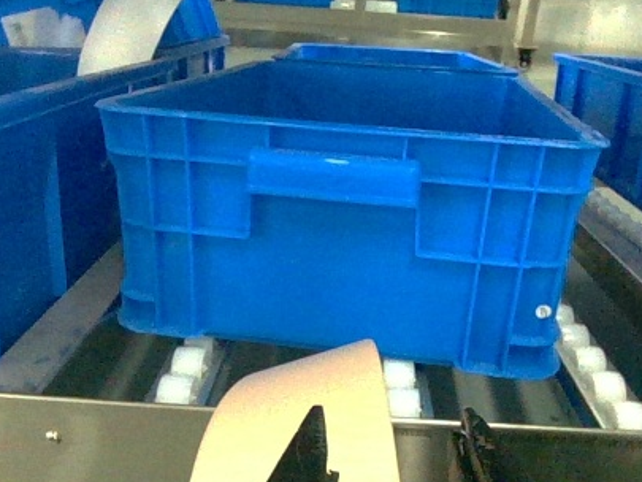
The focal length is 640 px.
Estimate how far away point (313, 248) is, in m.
0.411
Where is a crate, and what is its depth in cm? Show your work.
Position in the image: (311, 210)
Opposite edges: (117, 174), (573, 231)
Span in the image = sqrt((573 - 117)**2 + (231 - 174)**2) = 460 px
Physical span ~ 28.9 cm
Distance from the camera = focal length * physical span / span in the image = 640 * 28.9 / 460 = 40.2 cm
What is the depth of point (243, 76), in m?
0.672
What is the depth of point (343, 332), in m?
0.437
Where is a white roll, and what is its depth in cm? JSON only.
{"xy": [398, 373], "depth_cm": 43.0}
